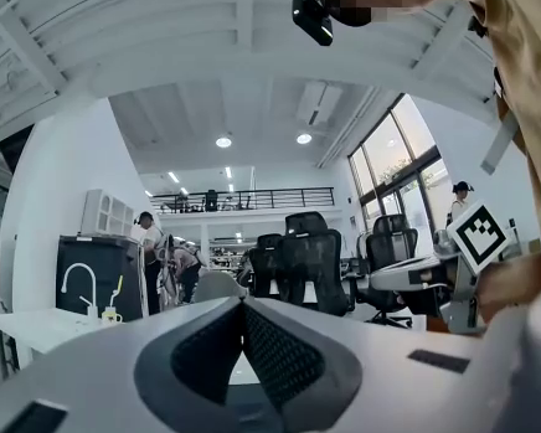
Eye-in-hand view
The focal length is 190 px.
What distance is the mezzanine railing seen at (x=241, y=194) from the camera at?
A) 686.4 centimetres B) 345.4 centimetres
A)
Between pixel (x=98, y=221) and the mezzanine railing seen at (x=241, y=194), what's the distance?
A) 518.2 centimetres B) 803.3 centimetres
A)
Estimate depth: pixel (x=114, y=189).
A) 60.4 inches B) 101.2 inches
B)
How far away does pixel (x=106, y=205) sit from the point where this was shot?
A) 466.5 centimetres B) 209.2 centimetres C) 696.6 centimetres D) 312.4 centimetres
B)
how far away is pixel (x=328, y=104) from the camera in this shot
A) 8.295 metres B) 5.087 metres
B)
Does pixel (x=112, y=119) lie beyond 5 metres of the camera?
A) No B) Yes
A)
